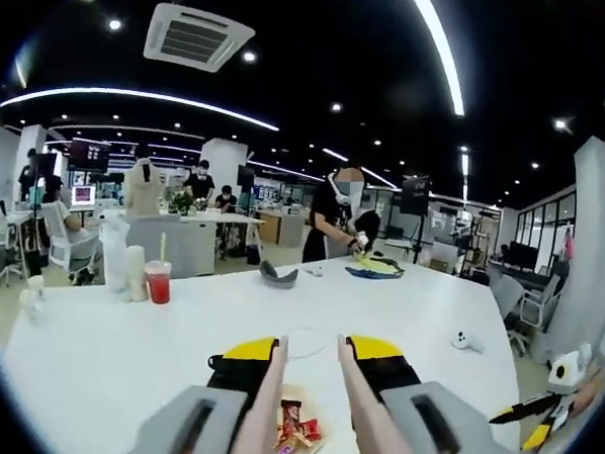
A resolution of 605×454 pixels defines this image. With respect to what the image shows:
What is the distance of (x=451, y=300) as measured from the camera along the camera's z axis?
0.88 m

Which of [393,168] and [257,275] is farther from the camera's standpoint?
[393,168]

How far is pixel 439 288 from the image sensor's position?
106.4cm

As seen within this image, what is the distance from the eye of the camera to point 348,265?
1370 mm

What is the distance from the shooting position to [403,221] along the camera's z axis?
554.0 centimetres

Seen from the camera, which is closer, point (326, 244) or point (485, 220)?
point (326, 244)

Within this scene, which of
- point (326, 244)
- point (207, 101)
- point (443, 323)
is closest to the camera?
point (443, 323)

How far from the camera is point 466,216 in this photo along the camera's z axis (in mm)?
4718

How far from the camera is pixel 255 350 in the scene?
84mm

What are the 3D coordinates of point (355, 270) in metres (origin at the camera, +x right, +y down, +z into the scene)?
(0.312, 0.254, 1.212)

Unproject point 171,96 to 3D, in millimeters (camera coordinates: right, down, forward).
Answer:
(-2033, -2050, 2390)

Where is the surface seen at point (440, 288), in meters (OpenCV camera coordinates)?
(0.843, 0.367, 1.067)

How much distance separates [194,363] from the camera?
0.35 m

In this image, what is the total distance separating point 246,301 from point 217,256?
313.6 centimetres

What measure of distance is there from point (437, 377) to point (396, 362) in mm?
531

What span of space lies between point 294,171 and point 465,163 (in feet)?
14.37

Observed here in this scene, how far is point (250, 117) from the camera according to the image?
11.403 ft

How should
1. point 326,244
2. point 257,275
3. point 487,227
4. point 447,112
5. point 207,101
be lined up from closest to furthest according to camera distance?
point 257,275 → point 326,244 → point 447,112 → point 207,101 → point 487,227

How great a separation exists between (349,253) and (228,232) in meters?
2.95

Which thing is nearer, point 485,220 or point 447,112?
point 447,112

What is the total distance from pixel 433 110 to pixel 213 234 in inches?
143.53

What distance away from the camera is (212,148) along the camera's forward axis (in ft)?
16.58

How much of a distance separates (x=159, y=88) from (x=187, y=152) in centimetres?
346.1
